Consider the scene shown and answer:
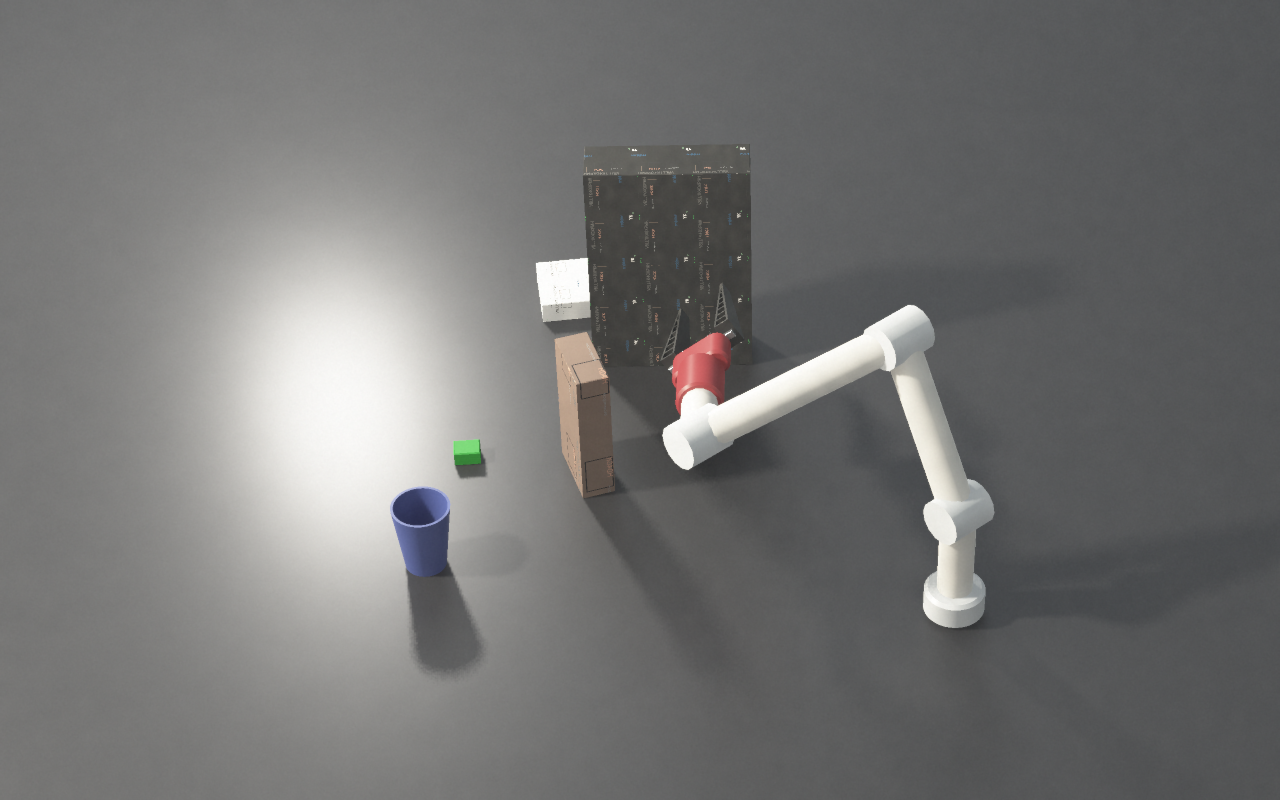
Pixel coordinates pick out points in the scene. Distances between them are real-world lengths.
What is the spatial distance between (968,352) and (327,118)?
99.8cm

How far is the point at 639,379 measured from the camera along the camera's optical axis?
352.6cm

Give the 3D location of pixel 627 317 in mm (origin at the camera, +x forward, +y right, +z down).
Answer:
(3495, -15, -100)

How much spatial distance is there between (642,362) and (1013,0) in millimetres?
966

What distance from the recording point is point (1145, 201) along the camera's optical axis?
12.364 ft

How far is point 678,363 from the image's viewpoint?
3.211 m

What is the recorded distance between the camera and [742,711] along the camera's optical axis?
3098 mm

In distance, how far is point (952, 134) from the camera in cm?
389.7

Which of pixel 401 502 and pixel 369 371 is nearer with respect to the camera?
pixel 401 502

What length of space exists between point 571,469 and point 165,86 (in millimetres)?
1023

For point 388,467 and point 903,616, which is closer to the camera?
point 903,616

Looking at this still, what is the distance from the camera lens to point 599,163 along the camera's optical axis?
11.072 feet

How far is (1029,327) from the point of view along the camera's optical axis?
357.8cm

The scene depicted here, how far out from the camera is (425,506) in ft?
10.737

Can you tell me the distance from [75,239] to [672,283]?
0.849 meters

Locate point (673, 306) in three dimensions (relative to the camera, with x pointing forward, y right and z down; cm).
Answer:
(348.2, 4.1, -11.3)

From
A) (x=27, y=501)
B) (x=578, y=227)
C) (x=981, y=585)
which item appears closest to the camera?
(x=981, y=585)

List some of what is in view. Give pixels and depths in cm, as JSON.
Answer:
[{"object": "box", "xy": [564, 289], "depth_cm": 362.2}]
